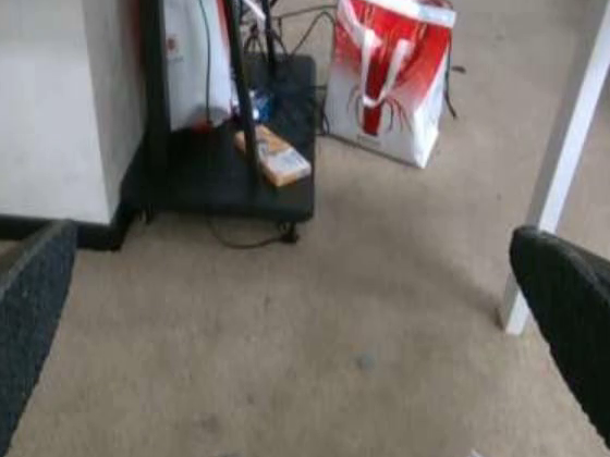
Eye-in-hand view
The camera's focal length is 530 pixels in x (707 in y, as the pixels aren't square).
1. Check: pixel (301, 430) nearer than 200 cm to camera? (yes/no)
yes
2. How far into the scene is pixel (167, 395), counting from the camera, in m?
0.845 m
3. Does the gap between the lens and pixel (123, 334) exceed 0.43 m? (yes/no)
yes
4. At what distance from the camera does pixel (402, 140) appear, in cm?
137.2 cm
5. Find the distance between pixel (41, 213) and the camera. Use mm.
1030 mm
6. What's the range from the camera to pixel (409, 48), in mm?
1275 mm
